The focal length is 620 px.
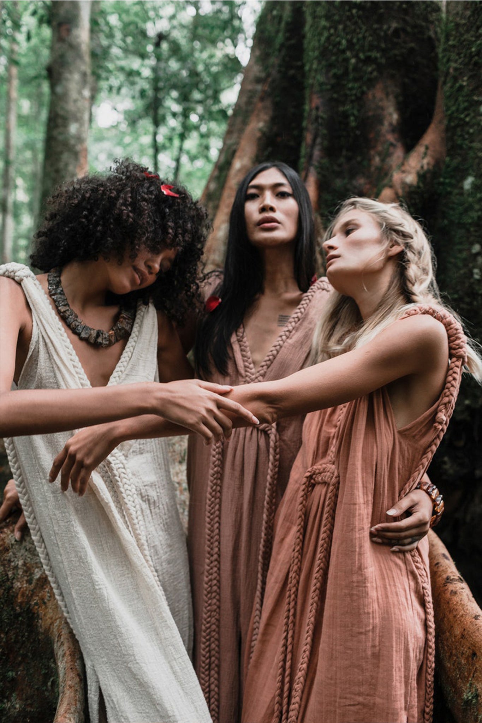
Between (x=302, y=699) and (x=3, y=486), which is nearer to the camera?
(x=302, y=699)

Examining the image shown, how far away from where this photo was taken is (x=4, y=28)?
7535mm

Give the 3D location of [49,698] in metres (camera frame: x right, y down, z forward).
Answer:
(-0.85, 1.49, 2.75)

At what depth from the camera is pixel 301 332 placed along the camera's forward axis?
9.73ft

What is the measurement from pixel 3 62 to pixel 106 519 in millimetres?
13400

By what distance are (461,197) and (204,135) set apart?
498cm

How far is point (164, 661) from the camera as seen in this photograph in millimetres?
2414

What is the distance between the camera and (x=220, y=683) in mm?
2707

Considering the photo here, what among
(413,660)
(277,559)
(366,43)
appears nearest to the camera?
(413,660)

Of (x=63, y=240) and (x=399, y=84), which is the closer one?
(x=63, y=240)

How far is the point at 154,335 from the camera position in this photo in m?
2.87

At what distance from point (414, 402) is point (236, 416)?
0.65 m

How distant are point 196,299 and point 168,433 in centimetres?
102

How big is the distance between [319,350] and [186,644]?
1.45 m

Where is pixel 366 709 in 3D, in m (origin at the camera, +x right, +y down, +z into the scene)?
(0.41, 1.14, 2.04)

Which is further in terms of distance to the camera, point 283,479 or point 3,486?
point 3,486

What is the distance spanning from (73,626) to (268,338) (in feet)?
5.04

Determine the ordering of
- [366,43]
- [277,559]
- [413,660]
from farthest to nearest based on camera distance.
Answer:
[366,43]
[277,559]
[413,660]

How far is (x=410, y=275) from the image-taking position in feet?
8.31

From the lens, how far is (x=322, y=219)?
4184 millimetres

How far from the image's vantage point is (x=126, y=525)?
8.32ft

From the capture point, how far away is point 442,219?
12.6ft

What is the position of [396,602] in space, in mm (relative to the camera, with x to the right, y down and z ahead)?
(523, 813, 2102)
